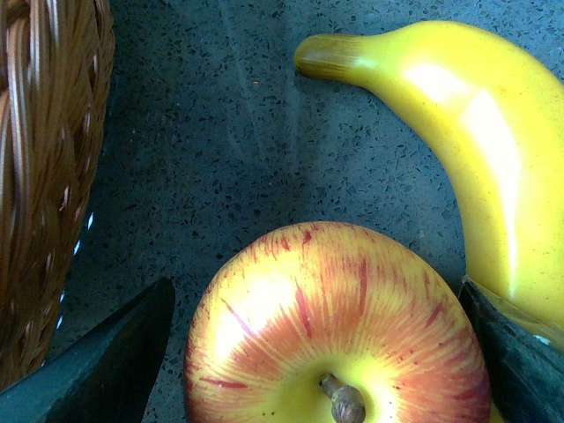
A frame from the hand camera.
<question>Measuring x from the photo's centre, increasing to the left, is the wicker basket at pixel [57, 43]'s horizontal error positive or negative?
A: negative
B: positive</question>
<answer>B: positive</answer>
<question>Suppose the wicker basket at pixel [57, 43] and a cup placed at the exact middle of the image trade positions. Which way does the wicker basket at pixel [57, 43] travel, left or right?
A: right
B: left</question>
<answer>A: right</answer>
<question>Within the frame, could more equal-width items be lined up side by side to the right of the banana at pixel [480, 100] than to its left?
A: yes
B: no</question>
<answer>B: no</answer>
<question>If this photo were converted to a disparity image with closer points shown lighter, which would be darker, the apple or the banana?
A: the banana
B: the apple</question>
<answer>A: the banana</answer>
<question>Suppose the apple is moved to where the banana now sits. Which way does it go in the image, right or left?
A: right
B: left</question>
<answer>A: right</answer>
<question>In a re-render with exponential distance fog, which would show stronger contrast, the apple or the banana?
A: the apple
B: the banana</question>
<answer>A: the apple</answer>
